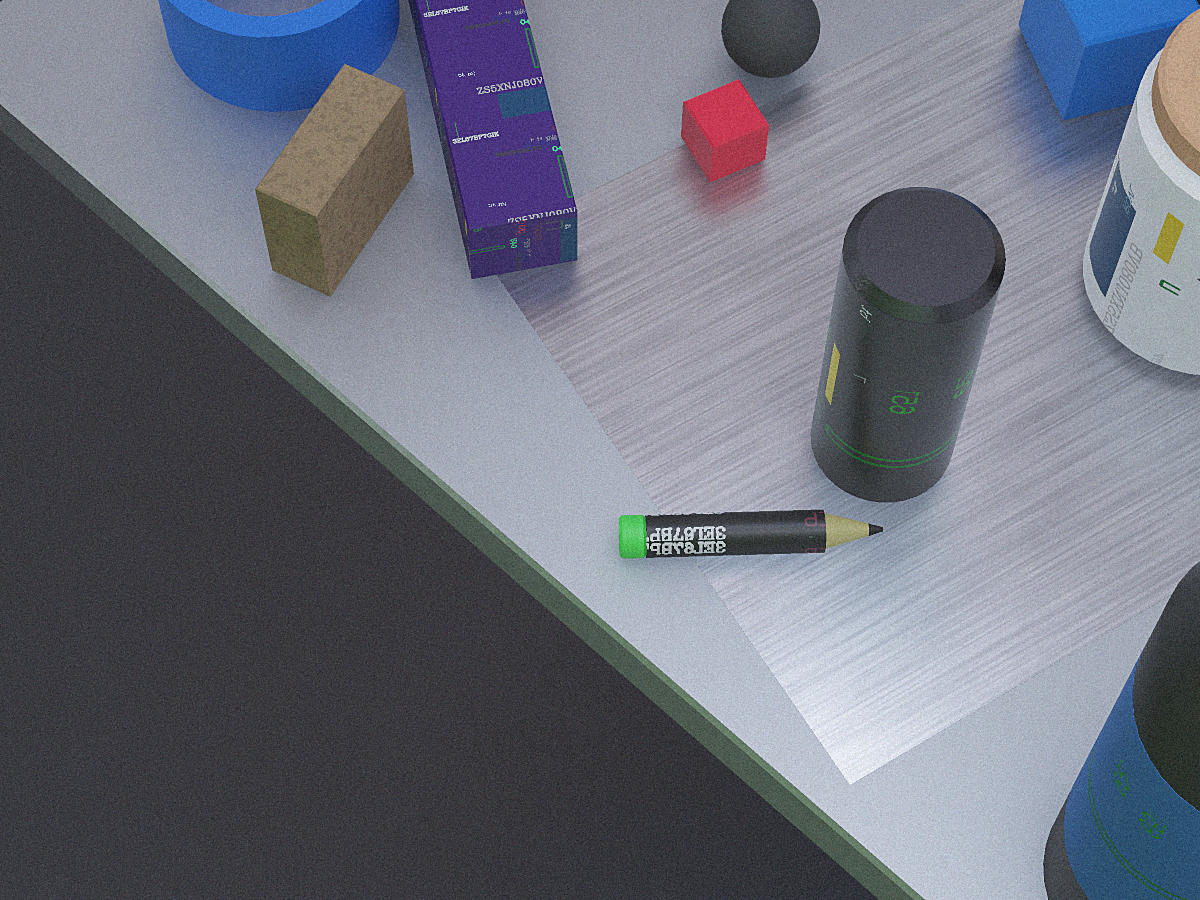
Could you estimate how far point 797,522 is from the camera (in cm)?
85.5

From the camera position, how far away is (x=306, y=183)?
875 mm

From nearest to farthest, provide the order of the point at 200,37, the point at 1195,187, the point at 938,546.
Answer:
the point at 1195,187
the point at 938,546
the point at 200,37

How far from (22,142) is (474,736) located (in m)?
0.89

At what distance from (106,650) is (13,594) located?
0.09 metres

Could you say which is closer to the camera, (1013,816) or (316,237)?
(1013,816)

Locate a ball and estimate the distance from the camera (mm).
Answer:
(770, 35), 938 mm

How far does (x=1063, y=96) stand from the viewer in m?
0.95

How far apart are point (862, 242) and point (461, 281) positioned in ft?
0.67

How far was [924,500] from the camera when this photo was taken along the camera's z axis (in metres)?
0.88

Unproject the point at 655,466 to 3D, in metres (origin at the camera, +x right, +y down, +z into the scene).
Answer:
(0.021, 0.006, 0.884)

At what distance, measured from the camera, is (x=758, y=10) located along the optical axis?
0.94 m

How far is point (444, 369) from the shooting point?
90.3 centimetres

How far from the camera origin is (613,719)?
1794 mm

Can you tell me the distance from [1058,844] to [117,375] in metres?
1.29

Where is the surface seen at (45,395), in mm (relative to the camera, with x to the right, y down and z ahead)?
(-449, -44, 1925)

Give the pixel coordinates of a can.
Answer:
[904,341]

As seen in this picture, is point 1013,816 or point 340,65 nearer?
point 1013,816

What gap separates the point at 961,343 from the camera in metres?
0.78
